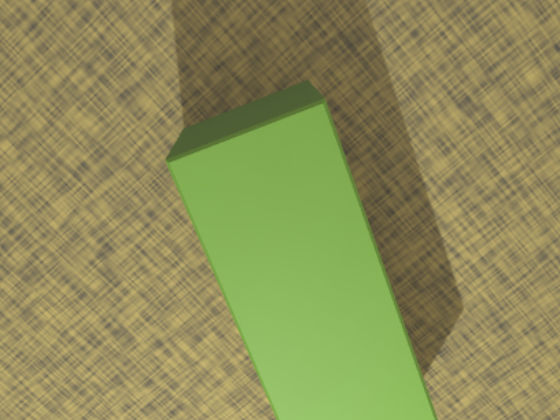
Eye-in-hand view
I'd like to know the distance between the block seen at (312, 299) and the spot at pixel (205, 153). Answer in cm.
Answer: They're about 6.6 cm apart.
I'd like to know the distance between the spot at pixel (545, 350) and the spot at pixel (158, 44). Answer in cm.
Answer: They're about 23.3 cm apart.
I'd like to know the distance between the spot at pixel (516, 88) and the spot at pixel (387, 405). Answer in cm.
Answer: They're about 14.6 cm apart.
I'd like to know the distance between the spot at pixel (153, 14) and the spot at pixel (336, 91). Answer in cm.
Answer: They're about 8.5 cm apart.
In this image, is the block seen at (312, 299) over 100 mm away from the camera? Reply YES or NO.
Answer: YES
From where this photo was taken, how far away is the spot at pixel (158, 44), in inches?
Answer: It's 11.2 in away.
